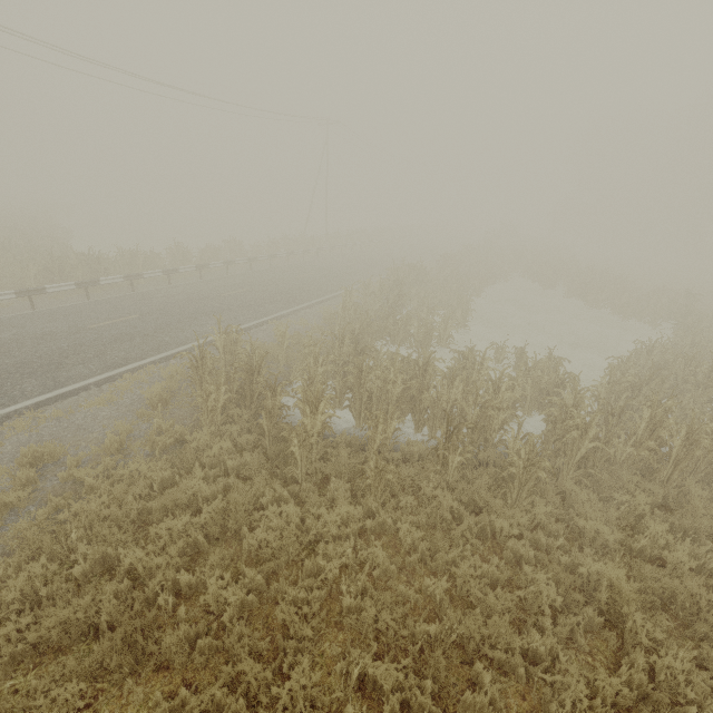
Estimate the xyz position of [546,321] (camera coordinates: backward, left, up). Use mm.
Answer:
(-20750, -11056, 2043)

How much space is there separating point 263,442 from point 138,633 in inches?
148

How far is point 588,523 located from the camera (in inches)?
227

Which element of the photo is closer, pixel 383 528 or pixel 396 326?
pixel 383 528

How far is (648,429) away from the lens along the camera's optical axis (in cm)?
754

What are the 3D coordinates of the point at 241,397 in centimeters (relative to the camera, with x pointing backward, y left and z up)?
(-827, 268, -94)

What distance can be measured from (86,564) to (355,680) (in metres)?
3.97

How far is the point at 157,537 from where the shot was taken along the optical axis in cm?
549

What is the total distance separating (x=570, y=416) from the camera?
7.59 m

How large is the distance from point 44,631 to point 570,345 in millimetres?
19450

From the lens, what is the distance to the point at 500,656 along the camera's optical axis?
13.8ft

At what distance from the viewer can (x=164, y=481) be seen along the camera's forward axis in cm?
664

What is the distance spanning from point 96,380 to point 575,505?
37.6 ft

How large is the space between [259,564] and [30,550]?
10.4 ft

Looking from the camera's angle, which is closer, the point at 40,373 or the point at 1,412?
the point at 1,412

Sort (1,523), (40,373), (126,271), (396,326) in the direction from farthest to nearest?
(126,271) > (396,326) > (40,373) > (1,523)

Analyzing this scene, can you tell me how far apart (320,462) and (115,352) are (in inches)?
312

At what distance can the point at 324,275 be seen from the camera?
22984 millimetres

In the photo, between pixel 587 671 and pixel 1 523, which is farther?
pixel 1 523

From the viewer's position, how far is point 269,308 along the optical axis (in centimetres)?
1605

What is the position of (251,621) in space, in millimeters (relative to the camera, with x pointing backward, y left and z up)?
(-4719, 1394, -3502)

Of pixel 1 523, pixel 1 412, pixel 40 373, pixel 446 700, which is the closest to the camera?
pixel 446 700
